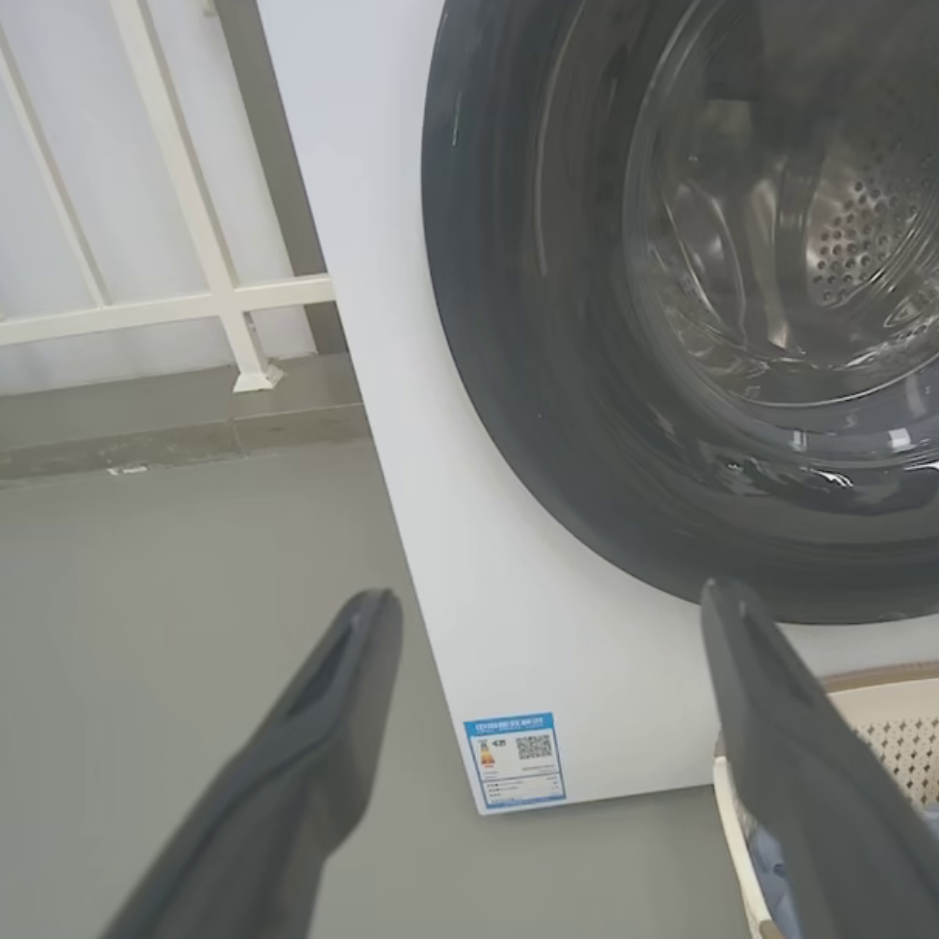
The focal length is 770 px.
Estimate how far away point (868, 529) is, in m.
0.455
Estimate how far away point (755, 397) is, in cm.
46.8
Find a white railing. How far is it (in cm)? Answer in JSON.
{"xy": [225, 302], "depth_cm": 103.0}
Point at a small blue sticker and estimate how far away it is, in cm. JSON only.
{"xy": [515, 744], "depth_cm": 56.5}
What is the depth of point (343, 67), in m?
0.334
